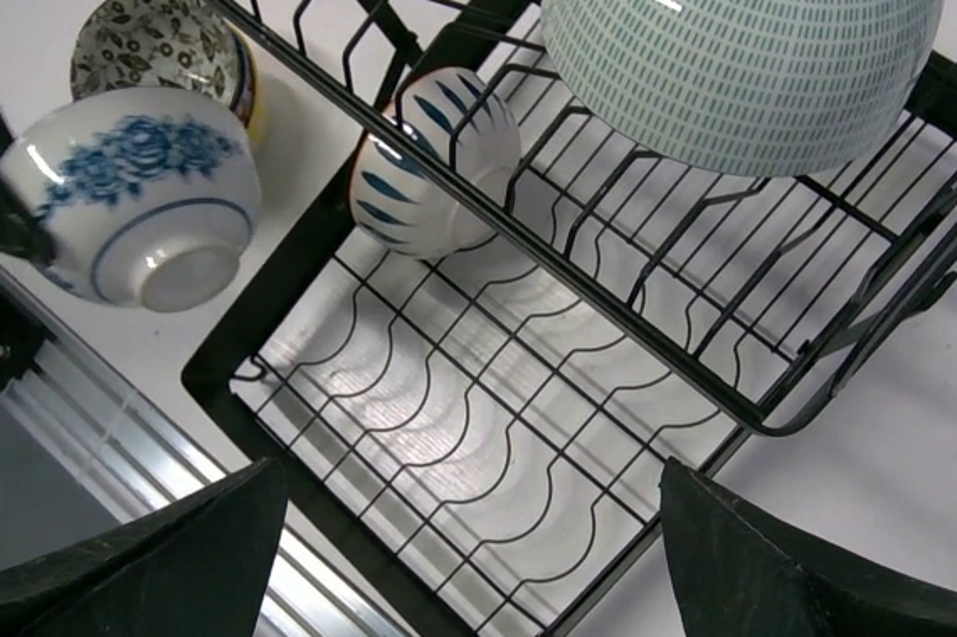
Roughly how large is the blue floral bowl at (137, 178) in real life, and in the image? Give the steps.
True size ≈ 9.7 cm
Edge pixels: (96, 94), (192, 307)
Size in the image = √((192 - 96)² + (307 - 94)²) = 234 px
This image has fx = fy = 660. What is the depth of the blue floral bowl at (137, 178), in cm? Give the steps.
Distance from the camera = focal length · true size / size in the image = 660 · 9.7 / 234 = 27.4 cm
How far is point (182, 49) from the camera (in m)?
0.473
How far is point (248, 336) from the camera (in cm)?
45.2
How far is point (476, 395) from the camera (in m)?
0.429
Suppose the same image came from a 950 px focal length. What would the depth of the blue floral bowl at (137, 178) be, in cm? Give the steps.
Distance from the camera = focal length · true size / size in the image = 950 · 9.7 / 234 = 39.4 cm
